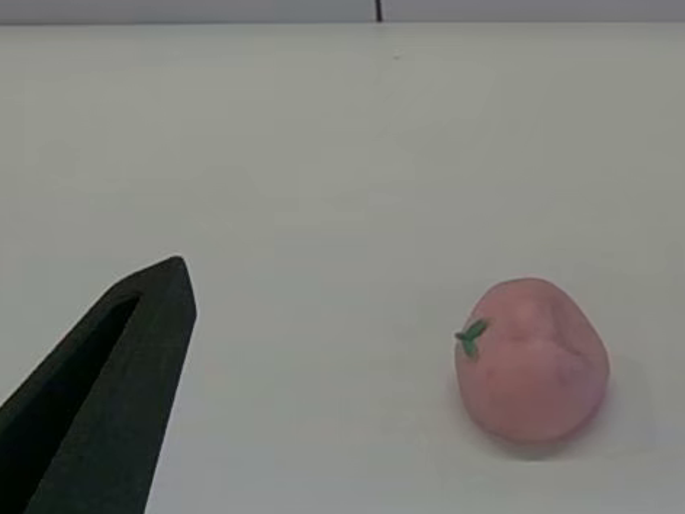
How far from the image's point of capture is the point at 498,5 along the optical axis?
2.695 feet

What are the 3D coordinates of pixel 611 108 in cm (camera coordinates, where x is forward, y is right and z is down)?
(71.5, 20.5, -11.3)

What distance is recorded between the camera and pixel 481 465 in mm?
448

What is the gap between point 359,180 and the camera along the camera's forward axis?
0.645m

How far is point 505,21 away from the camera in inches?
32.63

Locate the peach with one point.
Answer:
(534, 362)

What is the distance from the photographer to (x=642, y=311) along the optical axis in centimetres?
53.1

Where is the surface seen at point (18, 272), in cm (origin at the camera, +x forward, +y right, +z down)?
(58.3, -19.9, 1.0)

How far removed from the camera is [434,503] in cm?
43.3

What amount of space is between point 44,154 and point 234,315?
24.0 centimetres

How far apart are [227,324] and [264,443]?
3.68 inches

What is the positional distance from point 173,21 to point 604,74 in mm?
377

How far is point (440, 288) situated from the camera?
0.553 m

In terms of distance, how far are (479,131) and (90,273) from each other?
294 mm

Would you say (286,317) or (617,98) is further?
(617,98)

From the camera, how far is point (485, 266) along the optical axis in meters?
0.567

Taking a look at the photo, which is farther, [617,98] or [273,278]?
[617,98]
